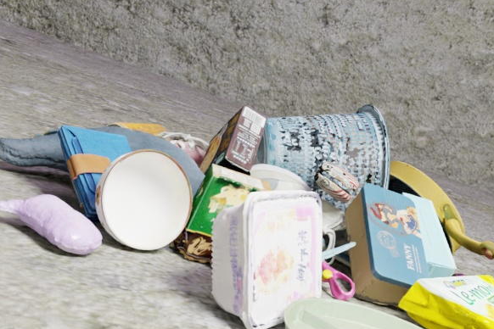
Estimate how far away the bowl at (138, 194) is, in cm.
89.5
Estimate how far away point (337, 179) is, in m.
1.103
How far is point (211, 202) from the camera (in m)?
0.902
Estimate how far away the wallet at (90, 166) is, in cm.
96.2
